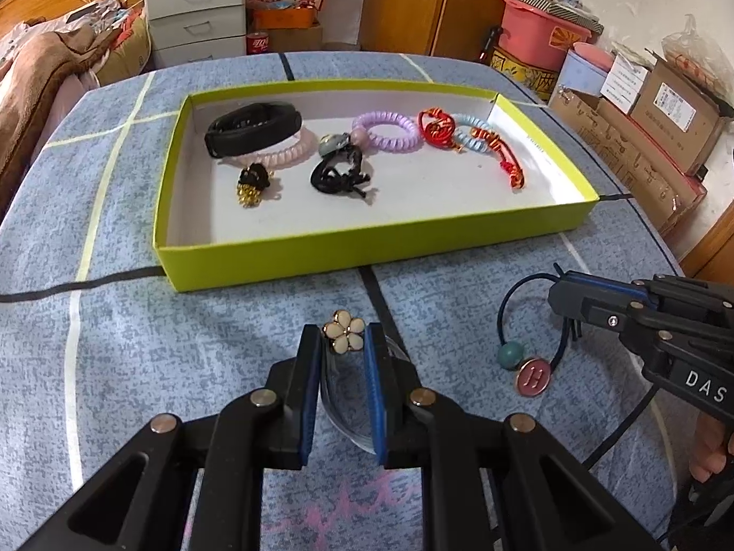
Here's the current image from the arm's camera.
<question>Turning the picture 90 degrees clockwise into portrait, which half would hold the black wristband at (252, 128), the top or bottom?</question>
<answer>top</answer>
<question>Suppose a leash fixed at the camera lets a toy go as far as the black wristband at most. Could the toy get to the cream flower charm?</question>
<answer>yes</answer>
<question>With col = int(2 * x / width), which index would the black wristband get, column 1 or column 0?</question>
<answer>column 0</answer>
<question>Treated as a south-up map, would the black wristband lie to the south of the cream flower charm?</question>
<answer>yes</answer>
